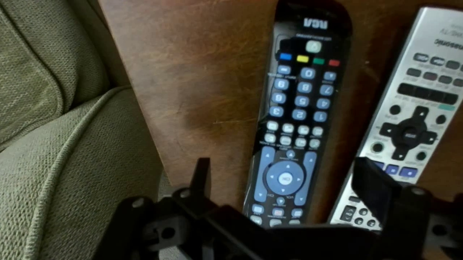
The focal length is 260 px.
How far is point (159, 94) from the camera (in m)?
0.190
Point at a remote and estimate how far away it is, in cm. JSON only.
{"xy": [312, 27], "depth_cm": 15.3}
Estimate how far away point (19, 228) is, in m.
0.195
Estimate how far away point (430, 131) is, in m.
0.179
